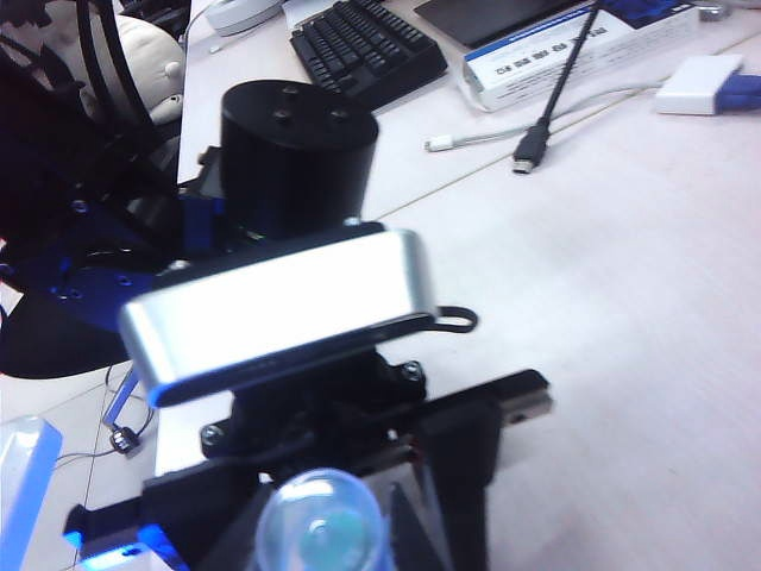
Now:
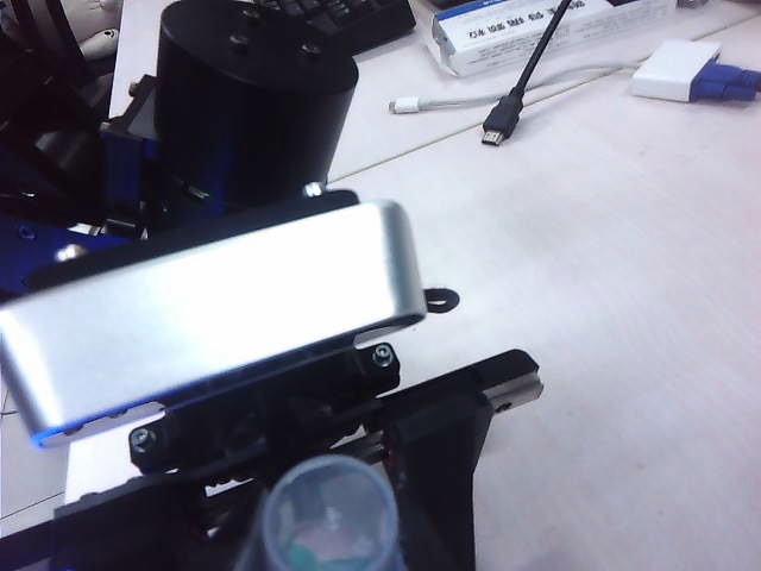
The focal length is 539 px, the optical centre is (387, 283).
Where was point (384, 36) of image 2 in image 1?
[419, 80]
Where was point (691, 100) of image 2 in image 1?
[716, 113]
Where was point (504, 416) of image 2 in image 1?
[538, 428]
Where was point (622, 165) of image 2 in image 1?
[649, 182]
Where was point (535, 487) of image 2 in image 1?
[569, 492]
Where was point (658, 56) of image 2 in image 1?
[680, 73]
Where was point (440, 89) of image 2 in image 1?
[472, 125]
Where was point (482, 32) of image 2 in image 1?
[508, 68]
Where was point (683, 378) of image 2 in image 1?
[711, 383]
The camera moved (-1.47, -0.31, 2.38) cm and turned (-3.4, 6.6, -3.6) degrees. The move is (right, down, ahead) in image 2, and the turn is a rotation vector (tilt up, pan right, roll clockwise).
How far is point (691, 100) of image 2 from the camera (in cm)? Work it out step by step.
Match in image 1: (716, 113)
Lens distortion: small
Corrected for the turn = (716, 113) rotated by (3.4, -6.6, 3.6) degrees = (652, 107)
Shift in x = 652 − 691 = -39 px
Pixels from centre = 652 − 387 = 265 px
Depth = (focal length × move right − pixels from centre × move ahead) ÷ shift = (539 × (-1.47) − 265 × 2.38) ÷ (-39) = (-792.33 − 630.7) ÷ (-39) = -1423.03 ÷ (-39) = 36.5 cm
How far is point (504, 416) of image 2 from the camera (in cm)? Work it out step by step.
Match in image 1: (538, 428)
Lens distortion: small
Corrected for the turn = (538, 428) rotated by (3.4, -6.6, 3.6) degrees = (463, 398)
Shift in x = 463 − 504 = -41 px
Pixels from centre = 463 − 387 = 76 px
Depth = (focal length × move right − pixels from centre × move ahead) ÷ shift = (539 × (-1.47) − 76 × 2.38) ÷ (-41) = (-792.33 − 180.88) ÷ (-41) = -973.21 ÷ (-41) = 23.7 cm
